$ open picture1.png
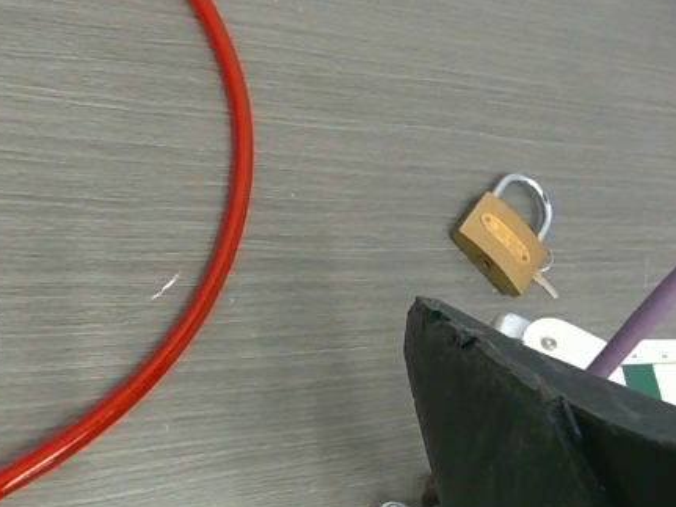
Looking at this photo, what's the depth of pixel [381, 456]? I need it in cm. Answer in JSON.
{"result_cm": 44.0}
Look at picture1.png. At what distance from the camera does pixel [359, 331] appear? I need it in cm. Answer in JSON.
{"result_cm": 45.7}
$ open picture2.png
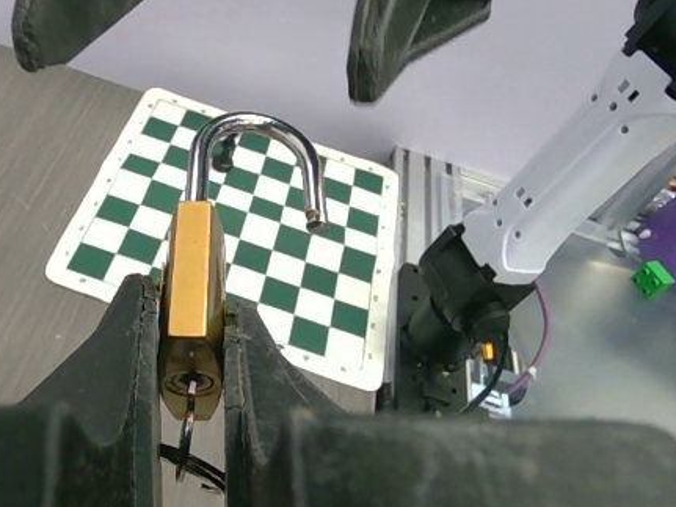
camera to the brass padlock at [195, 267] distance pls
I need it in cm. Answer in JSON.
{"result_cm": 12.7}
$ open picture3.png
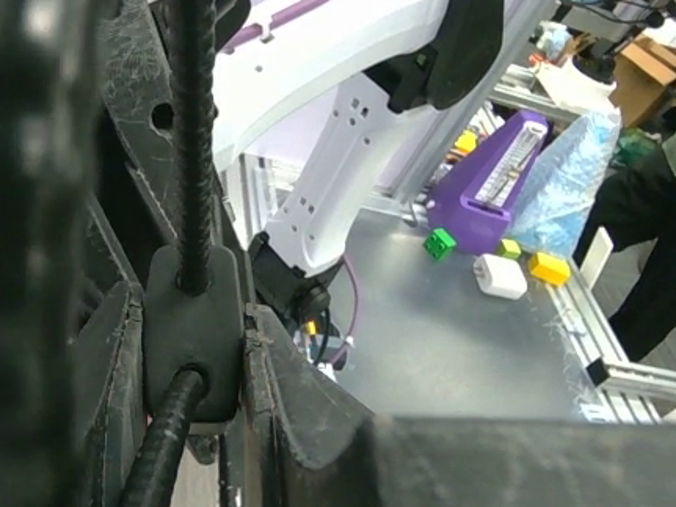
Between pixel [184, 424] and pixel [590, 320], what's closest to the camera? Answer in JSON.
{"result": "pixel [184, 424]"}
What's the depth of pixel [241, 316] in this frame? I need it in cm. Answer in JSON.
{"result_cm": 12.5}
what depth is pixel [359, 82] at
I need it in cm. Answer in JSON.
{"result_cm": 50.6}
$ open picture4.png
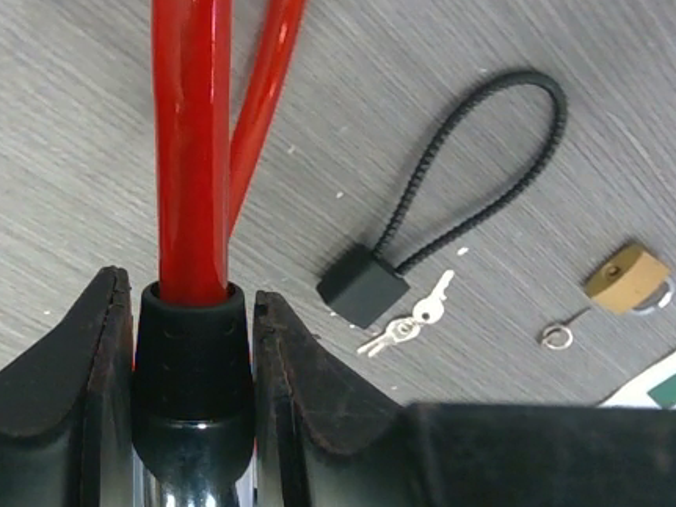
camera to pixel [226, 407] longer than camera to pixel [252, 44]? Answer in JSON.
{"result": false}
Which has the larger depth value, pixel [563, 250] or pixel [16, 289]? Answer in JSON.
{"result": "pixel [563, 250]"}
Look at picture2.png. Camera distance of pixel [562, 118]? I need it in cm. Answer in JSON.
{"result_cm": 87.8}
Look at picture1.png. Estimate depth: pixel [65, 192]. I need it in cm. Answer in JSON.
{"result_cm": 37.3}
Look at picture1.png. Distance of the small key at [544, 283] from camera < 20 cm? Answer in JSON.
{"result": false}
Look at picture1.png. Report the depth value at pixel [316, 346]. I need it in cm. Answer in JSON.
{"result_cm": 43.7}
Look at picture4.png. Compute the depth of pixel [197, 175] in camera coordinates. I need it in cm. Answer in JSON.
{"result_cm": 11.2}
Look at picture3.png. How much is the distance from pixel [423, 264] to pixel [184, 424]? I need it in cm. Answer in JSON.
{"result_cm": 87.7}
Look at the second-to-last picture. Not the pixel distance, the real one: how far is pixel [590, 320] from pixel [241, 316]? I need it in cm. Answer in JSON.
{"result_cm": 99.4}
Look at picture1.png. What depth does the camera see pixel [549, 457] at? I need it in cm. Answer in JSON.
{"result_cm": 9.6}
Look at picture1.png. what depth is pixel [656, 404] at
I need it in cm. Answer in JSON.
{"result_cm": 9.9}
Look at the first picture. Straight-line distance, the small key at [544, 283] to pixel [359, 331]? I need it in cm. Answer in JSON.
{"result_cm": 18.3}
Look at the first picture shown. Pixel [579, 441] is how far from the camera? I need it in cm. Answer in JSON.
{"result_cm": 8.9}
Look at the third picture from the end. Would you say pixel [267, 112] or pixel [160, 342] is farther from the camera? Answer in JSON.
{"result": "pixel [267, 112]"}
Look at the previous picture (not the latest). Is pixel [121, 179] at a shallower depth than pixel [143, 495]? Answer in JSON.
{"result": false}
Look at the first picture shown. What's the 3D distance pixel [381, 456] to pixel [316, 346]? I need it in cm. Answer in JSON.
{"result_cm": 7.9}
